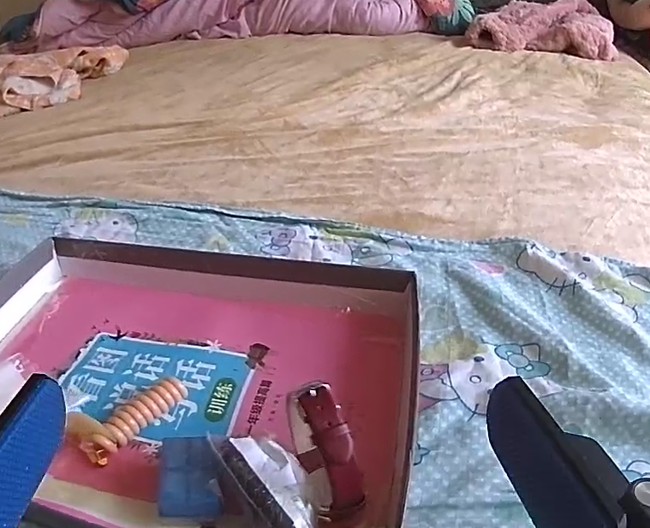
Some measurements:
| camera range to pixel column 195, row 495 | 0.225 m. |
| closer one (pixel column 570, row 157, pixel column 285, row 280) | Pixel column 285, row 280. |
| pixel column 411, row 393 depth from viewpoint | 0.277 m. |
| 3D dist pixel column 570, row 157 to pixel column 329, row 144 | 0.333 m. |
| larger camera distance pixel column 98, row 150 or pixel column 521, row 305 | Pixel column 98, row 150. |
| measured distance pixel column 98, row 150 to pixel column 521, row 305 | 0.563 m. |
| real distance pixel column 411, row 393 to pixel column 195, row 495 | 0.124 m. |
